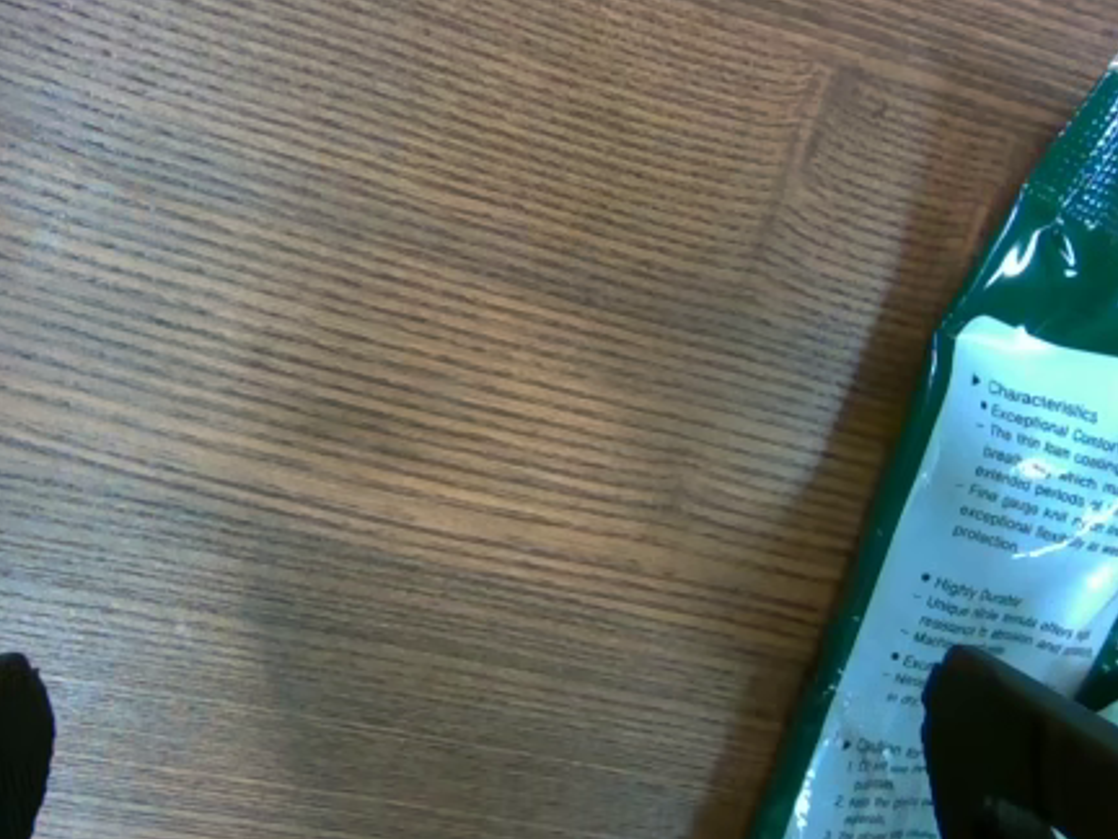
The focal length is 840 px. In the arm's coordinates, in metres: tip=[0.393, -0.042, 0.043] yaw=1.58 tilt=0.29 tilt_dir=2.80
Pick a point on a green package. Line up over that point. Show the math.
Green package: pixel (1116, 335)
Going straight down, the gripper lands at: (451, 541)
Offset right in the picture ≈ 0.113 m
Offset up in the picture ≈ 0.037 m
Picture right, in the arm's axes = (cos(yaw), sin(yaw)) = (cos(1.58), sin(1.58)) = (-0.009, 1.000)
Picture up, in the arm's axes = (-sin(yaw), cos(yaw)) = (-1.000, -0.009)
Move = offset right × picture right + offset up × picture up = 0.113 × (-0.009, 1.000) + 0.037 × (-1.000, -0.009) = (-0.038, 0.113) m
New position = tip + move = (0.393, -0.042) + (-0.038, 0.113) = (0.355, 0.071) m
Distance to move = √((-0.038)² + 0.113²) = 0.119 m
Lined up already (within 0.02 m)? 0.119 ≥ 0.02, so no
